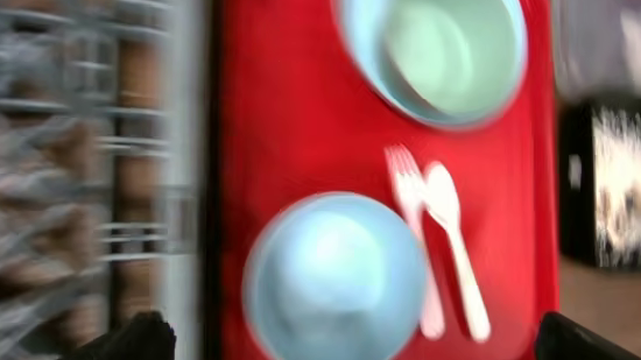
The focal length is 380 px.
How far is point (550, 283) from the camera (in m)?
0.36
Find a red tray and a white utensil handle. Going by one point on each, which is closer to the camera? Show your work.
Red tray: pixel (311, 126), depth ≈ 28.9 cm
White utensil handle: pixel (477, 318), depth ≈ 32.6 cm
Comparison: 28.9 < 32.6
Closer to the camera: red tray
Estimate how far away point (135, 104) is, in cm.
23.9
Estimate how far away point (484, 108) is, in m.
0.31
